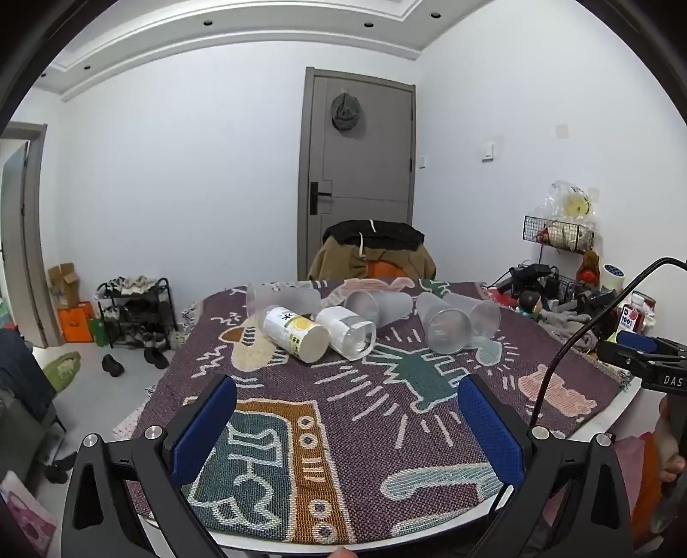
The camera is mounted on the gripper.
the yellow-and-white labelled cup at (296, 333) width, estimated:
6.0cm
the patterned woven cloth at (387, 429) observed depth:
28.6cm
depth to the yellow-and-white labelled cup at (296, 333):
39.7cm
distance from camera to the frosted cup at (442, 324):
43.5cm
